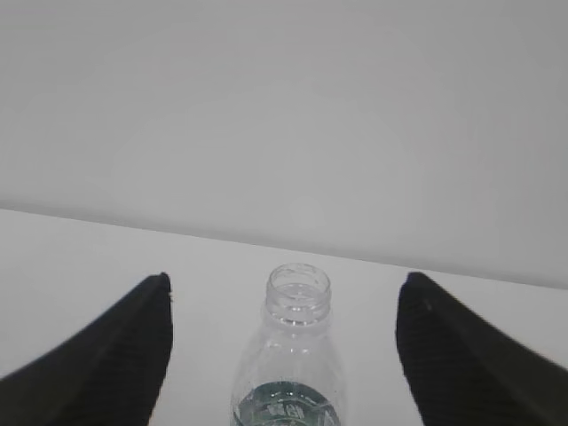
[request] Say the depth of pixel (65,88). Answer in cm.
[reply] 51.4 centimeters
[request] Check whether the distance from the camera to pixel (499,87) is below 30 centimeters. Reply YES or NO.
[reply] NO
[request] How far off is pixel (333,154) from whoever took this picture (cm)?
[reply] 49.2 centimeters
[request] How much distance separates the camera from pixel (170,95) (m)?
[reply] 0.494 meters
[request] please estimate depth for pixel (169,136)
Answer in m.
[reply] 0.519 meters
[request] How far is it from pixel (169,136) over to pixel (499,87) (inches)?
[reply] 14.2 inches
